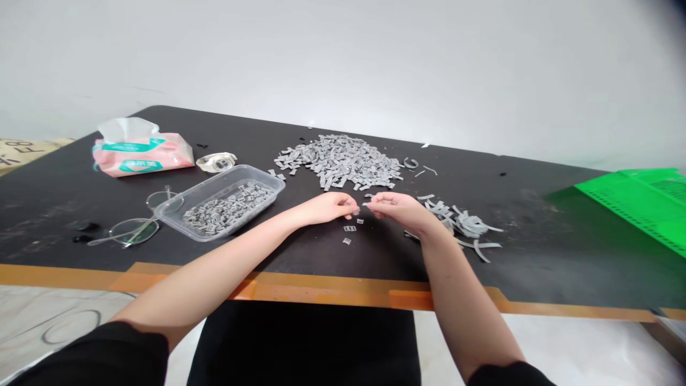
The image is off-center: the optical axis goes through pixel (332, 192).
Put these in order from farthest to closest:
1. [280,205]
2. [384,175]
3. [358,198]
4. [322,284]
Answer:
1. [384,175]
2. [358,198]
3. [280,205]
4. [322,284]

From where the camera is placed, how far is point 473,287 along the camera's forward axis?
0.227m

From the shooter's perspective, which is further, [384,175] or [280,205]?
[384,175]

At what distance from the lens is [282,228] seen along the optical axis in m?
0.234

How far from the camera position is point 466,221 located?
37.5cm

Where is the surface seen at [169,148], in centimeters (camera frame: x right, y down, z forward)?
(-32.5, -11.6, 33.6)

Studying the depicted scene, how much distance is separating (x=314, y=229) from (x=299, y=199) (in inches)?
3.65

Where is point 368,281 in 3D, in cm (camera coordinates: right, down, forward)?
(6.0, 19.1, 27.1)

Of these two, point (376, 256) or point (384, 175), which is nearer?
point (376, 256)

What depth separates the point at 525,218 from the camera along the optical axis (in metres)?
0.431

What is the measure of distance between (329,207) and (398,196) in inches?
5.08

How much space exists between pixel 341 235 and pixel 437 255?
155mm

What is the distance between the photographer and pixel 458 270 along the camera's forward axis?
0.756 ft

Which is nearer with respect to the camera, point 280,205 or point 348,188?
point 280,205

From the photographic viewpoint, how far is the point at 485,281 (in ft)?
0.995

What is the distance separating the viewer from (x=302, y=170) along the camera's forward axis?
0.423 meters

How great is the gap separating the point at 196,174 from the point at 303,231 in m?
0.296

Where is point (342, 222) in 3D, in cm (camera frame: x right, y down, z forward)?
(2.2, 7.9, 33.8)

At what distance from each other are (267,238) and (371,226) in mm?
206

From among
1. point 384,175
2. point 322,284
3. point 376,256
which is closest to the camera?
point 322,284

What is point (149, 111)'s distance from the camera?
447mm

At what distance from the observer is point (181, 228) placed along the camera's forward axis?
237 mm

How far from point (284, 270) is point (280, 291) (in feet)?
0.115
